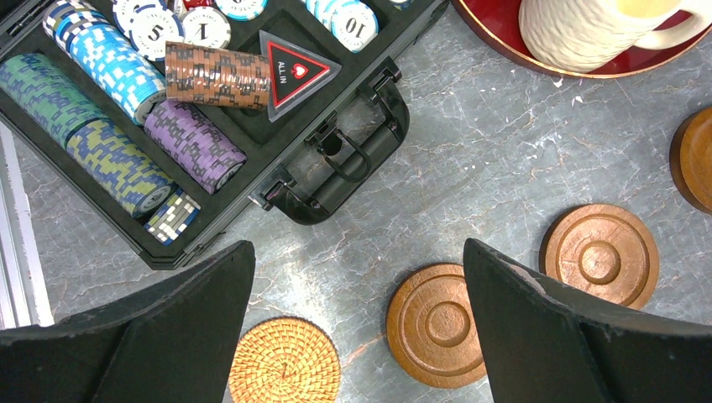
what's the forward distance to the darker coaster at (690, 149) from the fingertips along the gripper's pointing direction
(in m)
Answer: It's 0.173 metres.
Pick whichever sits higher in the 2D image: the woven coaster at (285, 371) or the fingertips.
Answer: In the 2D image, the fingertips appear higher than the woven coaster at (285, 371).
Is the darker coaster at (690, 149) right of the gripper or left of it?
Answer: Should be right.
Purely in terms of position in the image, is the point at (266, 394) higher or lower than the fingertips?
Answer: In the image, the point at (266, 394) appears lower than the fingertips.
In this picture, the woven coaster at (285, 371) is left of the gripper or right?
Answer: My answer: left.
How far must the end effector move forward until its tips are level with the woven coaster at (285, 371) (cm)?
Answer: That'd be 0.6 centimetres.
